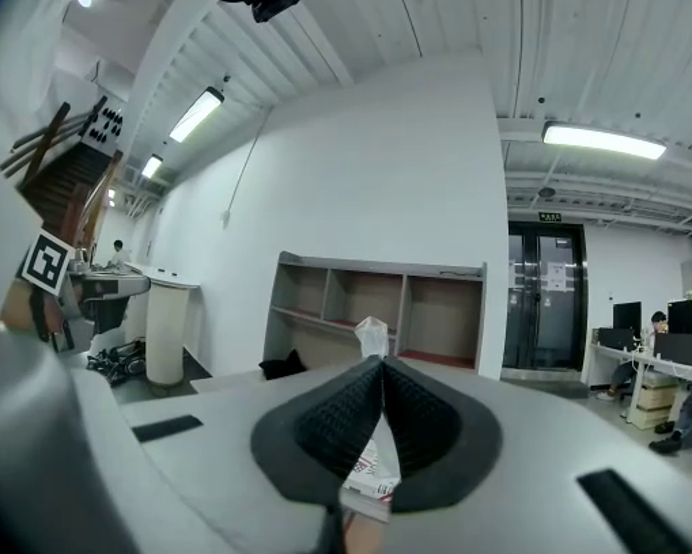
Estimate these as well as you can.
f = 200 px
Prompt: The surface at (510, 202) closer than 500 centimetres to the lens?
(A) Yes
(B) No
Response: (A)

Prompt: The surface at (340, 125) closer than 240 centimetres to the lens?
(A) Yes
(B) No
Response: (A)

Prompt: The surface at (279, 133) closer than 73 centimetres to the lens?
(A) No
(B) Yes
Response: (A)

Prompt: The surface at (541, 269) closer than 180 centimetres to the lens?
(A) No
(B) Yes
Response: (A)

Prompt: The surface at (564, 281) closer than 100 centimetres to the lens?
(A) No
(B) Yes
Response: (A)

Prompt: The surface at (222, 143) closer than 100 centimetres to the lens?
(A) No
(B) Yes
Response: (A)

